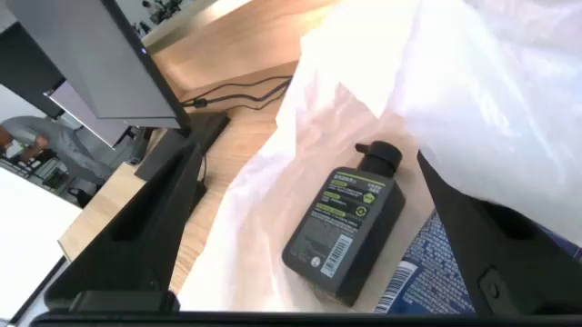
Operator: the dark bottle at x=350, y=222, width
Options: 7.0 cm | 30.2 cm | 14.5 cm
Robot: 7.0 cm
Operator: How much distance separates the camera from the dark bottle at x=350, y=222?
Options: 24.1 cm | 37.6 cm | 58.6 cm
Robot: 24.1 cm
